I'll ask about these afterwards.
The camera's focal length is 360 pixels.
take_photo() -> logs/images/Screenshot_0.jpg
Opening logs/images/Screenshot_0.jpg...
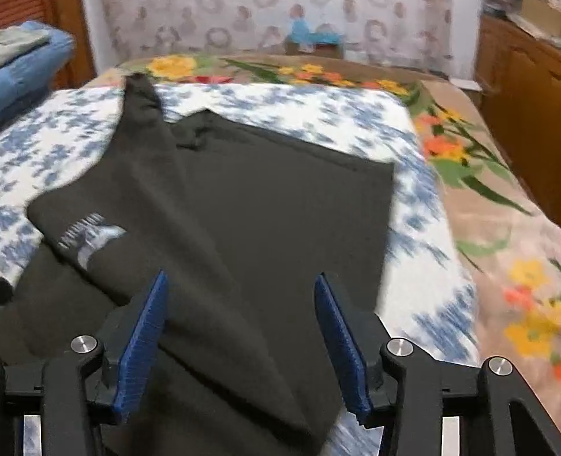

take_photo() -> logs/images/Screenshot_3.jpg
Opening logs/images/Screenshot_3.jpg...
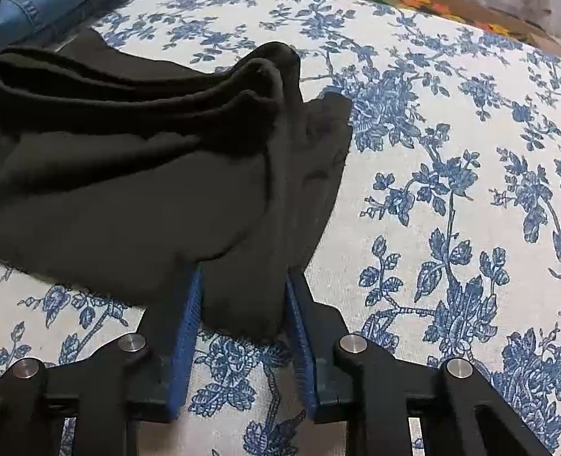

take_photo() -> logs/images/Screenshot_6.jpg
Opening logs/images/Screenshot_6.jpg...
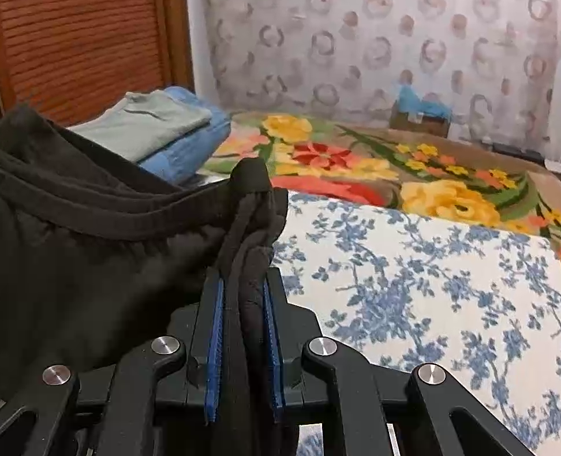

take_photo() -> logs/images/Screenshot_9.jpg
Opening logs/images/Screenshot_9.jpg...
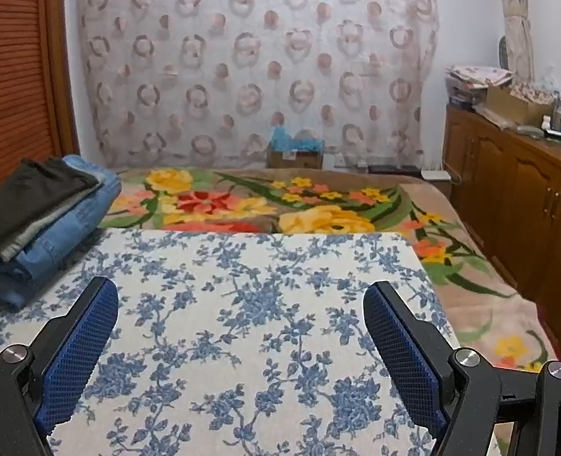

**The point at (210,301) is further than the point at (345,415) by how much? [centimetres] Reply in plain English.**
By about 13.5 cm.

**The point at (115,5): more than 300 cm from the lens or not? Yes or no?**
no

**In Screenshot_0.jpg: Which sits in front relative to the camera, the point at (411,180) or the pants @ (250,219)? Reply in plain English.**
It's the pants @ (250,219).

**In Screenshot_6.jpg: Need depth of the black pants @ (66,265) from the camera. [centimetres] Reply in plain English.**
That's 14.4 cm.

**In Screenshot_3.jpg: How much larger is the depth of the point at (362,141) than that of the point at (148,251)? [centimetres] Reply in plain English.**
Just about 4.4 cm.

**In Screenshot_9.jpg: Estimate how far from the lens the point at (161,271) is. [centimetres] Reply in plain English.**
Maybe 46.4 cm.

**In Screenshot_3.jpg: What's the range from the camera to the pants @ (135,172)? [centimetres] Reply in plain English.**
Close to 14.6 cm.

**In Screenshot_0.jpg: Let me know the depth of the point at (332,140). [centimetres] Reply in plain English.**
Close to 31.5 cm.

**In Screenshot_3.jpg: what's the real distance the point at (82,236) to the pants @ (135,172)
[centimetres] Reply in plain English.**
Roughly 3.7 cm in a straight line.

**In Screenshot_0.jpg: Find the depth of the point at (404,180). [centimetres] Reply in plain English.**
Roughly 27.1 cm from the viewpoint.

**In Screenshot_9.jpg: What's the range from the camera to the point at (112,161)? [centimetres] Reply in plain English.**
Approximately 223.2 cm.

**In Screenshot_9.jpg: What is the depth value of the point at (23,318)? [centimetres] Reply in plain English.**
34.9 cm, roughly.

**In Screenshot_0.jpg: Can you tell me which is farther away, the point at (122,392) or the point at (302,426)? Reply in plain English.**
It's the point at (302,426).

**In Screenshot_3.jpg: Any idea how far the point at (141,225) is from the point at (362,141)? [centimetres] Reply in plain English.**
About 11.3 cm.

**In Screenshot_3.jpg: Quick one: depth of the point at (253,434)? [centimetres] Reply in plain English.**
Looks like 10.4 cm.

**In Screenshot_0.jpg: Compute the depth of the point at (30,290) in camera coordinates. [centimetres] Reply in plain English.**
The camera is 17.0 cm from the point at (30,290).

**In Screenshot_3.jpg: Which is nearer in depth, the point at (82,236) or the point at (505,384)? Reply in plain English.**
That's the point at (505,384).

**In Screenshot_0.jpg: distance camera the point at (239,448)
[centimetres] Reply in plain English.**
Estimated at 12.8 cm.

